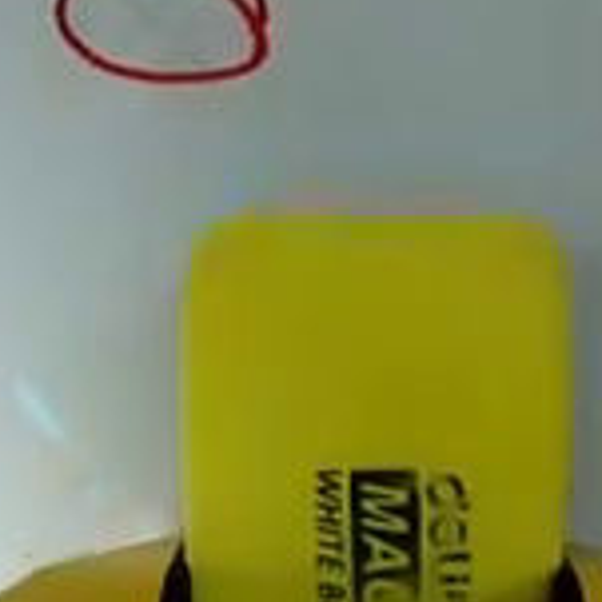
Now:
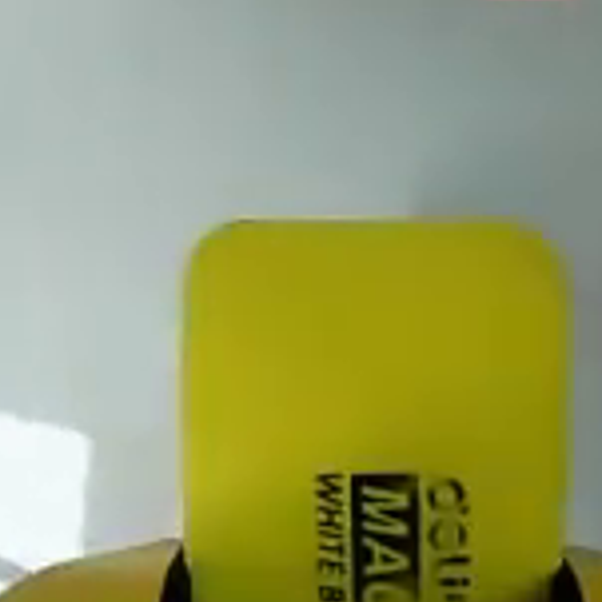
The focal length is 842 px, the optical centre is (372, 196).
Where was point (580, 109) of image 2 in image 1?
hidden
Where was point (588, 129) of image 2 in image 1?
hidden
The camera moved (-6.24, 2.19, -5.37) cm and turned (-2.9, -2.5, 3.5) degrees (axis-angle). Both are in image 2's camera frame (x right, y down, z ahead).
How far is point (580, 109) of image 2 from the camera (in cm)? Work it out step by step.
Match in image 1: hidden, so can't triangulate
Depth by eye ≈ 18.3 cm
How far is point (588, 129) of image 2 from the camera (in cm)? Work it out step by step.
Match in image 1: hidden, so can't triangulate
Depth by eye ≈ 18.3 cm
